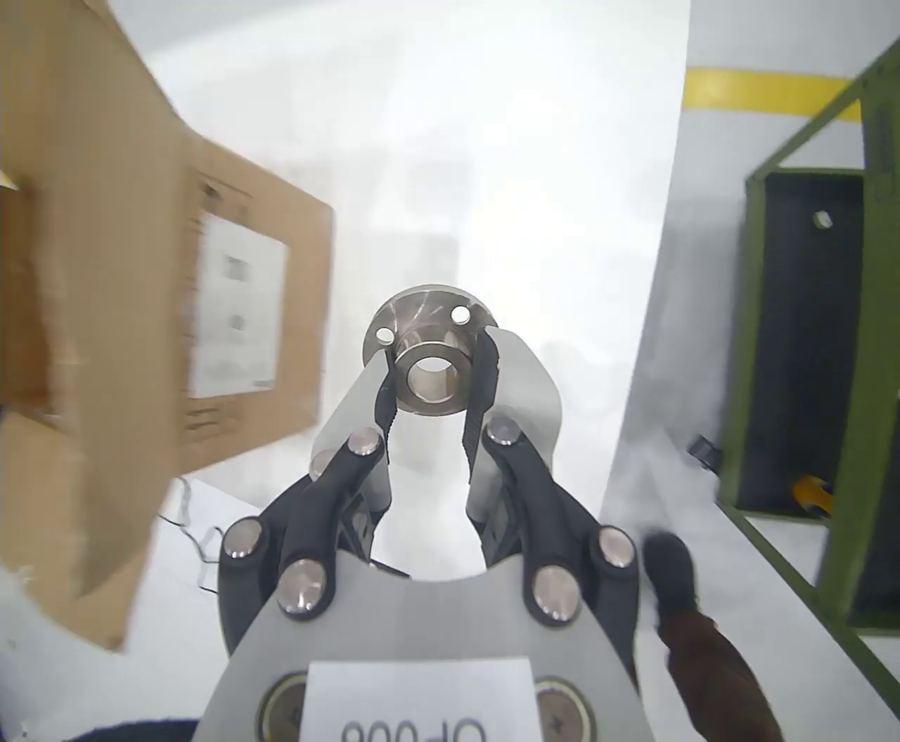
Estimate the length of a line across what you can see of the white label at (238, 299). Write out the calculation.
True size ≈ 12.9 cm
Edges: (232, 393), (244, 227)
Apparent size = √((244 - 232)² + (393 - 227)²) = 166 px
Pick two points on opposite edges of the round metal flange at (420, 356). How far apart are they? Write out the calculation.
True size ≈ 5.5 cm
Edges: (401, 409), (446, 286)
Apparent size = √((446 - 401)² + (409 - 286)²) = 131 px
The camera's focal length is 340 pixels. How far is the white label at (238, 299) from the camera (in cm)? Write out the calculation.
Distance from the camera = focal length × true size / apparent size = 340 × 12.9 / 166 = 26.4 cm
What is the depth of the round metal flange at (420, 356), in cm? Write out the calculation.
Distance from the camera = focal length × true size / apparent size = 340 × 5.5 / 131 = 14.3 cm
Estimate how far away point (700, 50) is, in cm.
69.4
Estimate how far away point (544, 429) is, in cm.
9.8
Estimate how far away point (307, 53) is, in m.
0.347
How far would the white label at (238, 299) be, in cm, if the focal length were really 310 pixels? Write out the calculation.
Distance from the camera = focal length × true size / apparent size = 310 × 12.9 / 166 = 24.1 cm
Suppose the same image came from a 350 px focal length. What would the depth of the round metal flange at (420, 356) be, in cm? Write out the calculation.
Distance from the camera = focal length × true size / apparent size = 350 × 5.5 / 131 = 14.7 cm
